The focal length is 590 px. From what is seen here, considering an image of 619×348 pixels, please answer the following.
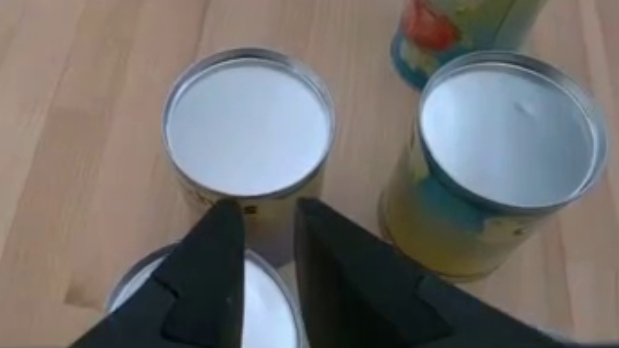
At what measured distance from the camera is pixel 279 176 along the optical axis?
0.215 m

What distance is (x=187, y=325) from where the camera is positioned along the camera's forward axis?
6.1cm

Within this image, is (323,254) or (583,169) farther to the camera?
(583,169)

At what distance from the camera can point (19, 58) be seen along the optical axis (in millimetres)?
394

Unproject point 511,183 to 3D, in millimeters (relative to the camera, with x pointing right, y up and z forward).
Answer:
(70, -3, 222)

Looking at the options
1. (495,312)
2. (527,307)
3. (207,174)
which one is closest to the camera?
(495,312)

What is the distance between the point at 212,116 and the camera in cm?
22.9

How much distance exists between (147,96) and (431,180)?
22.5cm

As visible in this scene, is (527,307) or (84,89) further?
(84,89)

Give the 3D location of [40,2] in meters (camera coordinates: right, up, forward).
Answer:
(-0.207, 0.132, 0.419)

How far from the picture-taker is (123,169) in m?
0.362

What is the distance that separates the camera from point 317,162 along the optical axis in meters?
0.217

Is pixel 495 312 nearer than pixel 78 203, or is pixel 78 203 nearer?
pixel 495 312

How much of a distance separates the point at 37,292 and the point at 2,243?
0.040 metres

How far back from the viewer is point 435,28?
0.998 feet

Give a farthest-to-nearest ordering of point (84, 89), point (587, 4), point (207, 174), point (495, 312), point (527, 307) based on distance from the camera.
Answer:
point (587, 4) > point (84, 89) > point (527, 307) > point (207, 174) > point (495, 312)

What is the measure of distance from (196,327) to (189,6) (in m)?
0.398

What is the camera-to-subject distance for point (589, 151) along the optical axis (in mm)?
225

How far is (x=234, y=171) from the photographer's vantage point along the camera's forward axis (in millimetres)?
215

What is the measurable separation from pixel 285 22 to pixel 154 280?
1.046 feet

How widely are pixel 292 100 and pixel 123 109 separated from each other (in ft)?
0.621

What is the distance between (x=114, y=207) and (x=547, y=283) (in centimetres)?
25.0

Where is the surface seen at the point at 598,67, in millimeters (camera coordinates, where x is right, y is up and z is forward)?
(190, 72, 421)
